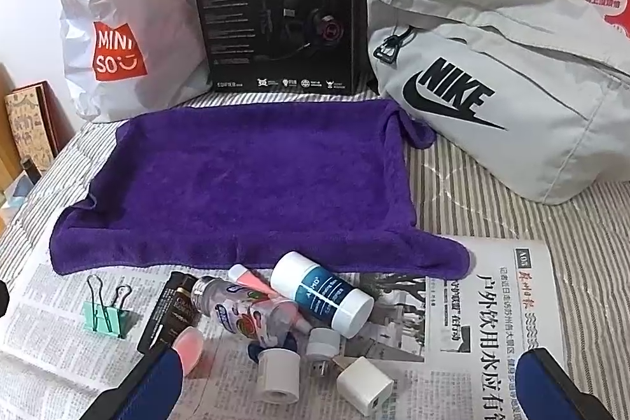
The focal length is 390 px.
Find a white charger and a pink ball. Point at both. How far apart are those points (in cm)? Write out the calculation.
White charger: at (365, 385), depth ≈ 24.0 cm
Pink ball: at (190, 349), depth ≈ 25.8 cm
Difference in the image plane ≈ 12.6 cm
Depth difference = 25.8 - 24.0 = 1.8 cm
Straight-line distance = √(difference in the image plane² + depth difference²) = √(12.6² + 1.8²) = 12.7 cm
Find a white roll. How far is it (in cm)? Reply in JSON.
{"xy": [278, 375], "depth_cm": 24.4}
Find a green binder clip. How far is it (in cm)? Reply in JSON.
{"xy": [106, 314], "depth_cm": 28.3}
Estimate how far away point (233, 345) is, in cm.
28.7
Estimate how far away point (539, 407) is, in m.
0.090
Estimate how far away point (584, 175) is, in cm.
34.0
